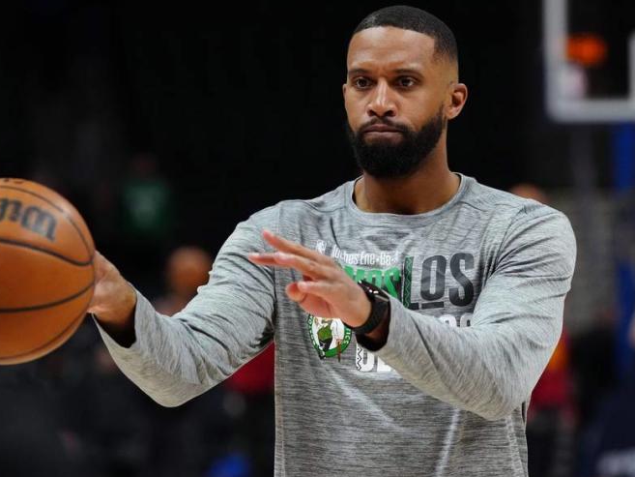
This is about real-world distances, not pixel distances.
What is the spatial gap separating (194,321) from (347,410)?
0.41 metres

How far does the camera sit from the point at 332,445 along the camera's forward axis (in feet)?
18.1

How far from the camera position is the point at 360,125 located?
5.74 meters

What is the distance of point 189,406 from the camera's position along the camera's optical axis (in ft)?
67.5

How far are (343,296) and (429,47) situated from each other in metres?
1.33

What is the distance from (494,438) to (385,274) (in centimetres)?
47

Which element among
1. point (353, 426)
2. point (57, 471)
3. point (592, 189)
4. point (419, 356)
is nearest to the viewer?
point (57, 471)

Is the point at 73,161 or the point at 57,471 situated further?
the point at 73,161

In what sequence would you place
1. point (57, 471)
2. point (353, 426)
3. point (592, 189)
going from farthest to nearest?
point (592, 189) > point (353, 426) > point (57, 471)

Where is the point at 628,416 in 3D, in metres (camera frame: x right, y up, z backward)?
(2.49, -1.43, -20.91)

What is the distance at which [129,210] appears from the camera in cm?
2761

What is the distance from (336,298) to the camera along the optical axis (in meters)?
4.54

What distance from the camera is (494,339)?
16.2 feet

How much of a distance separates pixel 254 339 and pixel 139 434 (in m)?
14.9

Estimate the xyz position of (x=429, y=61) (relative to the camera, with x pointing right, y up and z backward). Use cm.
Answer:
(25, 39, -574)

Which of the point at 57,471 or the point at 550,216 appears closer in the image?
the point at 57,471

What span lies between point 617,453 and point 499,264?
50.3 feet

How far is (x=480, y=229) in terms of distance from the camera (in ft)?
18.9

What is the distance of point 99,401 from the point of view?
20438 mm

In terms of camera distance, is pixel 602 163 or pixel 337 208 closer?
pixel 337 208

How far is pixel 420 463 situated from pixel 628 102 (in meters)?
16.0

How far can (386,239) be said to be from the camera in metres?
5.83

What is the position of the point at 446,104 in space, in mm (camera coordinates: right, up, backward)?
(290, 303, -5896)
